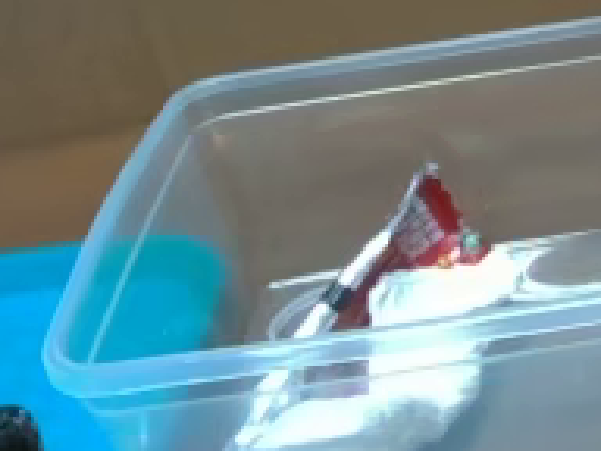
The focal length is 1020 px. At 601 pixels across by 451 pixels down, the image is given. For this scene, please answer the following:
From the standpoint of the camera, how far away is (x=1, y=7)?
630 millimetres

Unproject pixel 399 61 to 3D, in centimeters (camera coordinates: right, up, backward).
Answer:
(4.0, 6.6, -41.1)

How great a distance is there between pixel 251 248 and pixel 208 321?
0.192ft

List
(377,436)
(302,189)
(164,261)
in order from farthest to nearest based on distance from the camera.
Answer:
(302,189) → (164,261) → (377,436)

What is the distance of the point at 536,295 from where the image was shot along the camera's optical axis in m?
0.411

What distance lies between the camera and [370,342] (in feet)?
0.861

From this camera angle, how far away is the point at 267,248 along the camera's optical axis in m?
0.456

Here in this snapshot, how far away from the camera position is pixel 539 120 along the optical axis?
0.417m

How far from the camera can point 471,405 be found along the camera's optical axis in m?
0.276

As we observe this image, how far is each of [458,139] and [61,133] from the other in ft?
1.068

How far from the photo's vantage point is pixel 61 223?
573mm

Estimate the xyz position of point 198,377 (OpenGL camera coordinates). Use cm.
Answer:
(-2.3, -3.7, -27.2)

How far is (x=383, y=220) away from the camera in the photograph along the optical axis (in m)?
0.448

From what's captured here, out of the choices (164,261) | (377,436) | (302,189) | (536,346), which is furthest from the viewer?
(302,189)

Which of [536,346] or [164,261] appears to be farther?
[164,261]

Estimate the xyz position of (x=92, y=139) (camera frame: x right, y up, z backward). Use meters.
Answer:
(-0.123, 0.055, -0.664)

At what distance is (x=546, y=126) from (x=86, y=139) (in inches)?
13.32

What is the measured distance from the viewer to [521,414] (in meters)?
0.277

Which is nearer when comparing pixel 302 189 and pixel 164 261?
pixel 164 261

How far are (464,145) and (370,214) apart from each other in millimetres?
52

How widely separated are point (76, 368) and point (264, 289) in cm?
17.8

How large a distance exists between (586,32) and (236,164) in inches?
6.07
